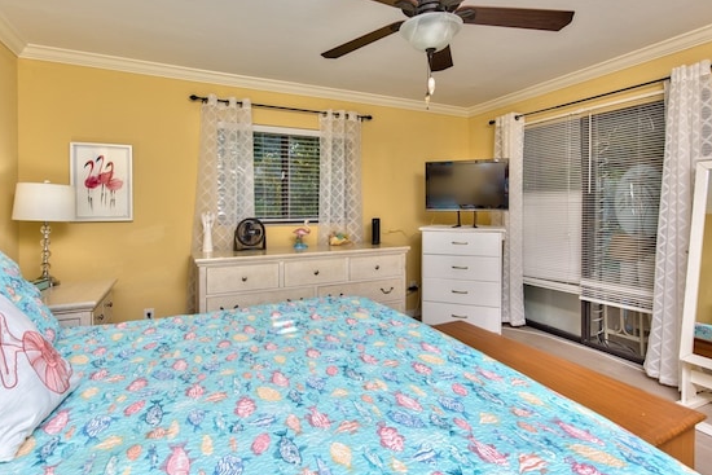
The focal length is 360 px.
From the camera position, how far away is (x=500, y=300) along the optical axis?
11.3 feet

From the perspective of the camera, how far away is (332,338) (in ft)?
5.38

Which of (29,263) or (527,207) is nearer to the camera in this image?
(29,263)

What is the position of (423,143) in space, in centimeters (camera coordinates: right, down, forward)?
(80, -112, 421)

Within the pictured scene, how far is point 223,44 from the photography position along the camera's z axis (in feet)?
8.42

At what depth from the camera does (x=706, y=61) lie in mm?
2420

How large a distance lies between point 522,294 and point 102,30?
4.27 m

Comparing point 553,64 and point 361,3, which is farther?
point 553,64

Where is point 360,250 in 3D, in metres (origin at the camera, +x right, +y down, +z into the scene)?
(0.04, 0.11, 3.27)

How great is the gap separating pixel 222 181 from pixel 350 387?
251 centimetres

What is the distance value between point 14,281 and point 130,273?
1598mm

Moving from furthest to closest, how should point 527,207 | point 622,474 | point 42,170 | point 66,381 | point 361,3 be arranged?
point 527,207, point 42,170, point 361,3, point 66,381, point 622,474

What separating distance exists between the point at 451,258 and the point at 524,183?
3.77 ft

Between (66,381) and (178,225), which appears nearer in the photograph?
(66,381)

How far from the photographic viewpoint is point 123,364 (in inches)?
54.4

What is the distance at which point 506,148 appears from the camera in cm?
383

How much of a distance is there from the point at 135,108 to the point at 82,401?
2559 mm

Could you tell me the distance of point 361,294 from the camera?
10.9ft

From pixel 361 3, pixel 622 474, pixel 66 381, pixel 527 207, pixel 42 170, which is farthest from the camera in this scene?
pixel 527 207

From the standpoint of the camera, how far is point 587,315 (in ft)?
11.2

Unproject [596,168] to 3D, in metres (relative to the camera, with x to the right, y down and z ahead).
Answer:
(2.12, -0.61, 3.19)

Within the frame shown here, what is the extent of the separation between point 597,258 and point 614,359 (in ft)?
2.82

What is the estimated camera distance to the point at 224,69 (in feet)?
9.95
